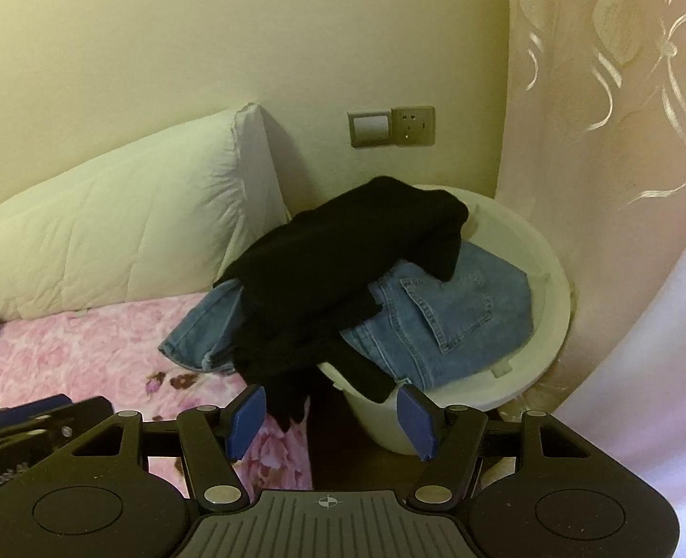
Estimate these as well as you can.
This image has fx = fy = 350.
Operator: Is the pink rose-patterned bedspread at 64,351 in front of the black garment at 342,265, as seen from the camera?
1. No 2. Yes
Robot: 1
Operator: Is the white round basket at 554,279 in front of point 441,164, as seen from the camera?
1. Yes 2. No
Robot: 1
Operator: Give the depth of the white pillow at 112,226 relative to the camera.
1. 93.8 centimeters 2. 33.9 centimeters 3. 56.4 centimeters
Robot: 3
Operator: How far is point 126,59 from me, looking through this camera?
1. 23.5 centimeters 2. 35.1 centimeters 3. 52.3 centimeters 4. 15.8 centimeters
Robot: 3
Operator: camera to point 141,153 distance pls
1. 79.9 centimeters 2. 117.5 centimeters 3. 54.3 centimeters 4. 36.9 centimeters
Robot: 3
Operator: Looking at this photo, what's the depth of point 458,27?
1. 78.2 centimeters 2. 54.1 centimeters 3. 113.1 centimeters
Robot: 2
